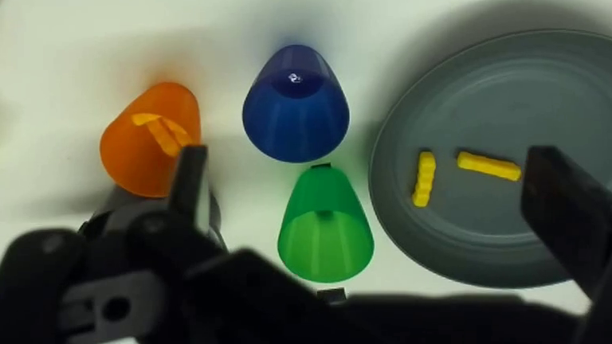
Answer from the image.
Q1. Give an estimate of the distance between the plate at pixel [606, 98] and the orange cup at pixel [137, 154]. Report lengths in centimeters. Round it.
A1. 39 cm or so.

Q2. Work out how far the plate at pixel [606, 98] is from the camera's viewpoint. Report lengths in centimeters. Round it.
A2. About 48 cm.

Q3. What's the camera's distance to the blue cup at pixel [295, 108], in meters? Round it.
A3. The blue cup at pixel [295, 108] sits about 0.49 m away.

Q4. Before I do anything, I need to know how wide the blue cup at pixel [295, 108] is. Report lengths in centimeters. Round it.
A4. Roughly 8 cm.

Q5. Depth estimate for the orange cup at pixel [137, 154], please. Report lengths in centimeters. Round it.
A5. I'd say 49 cm.

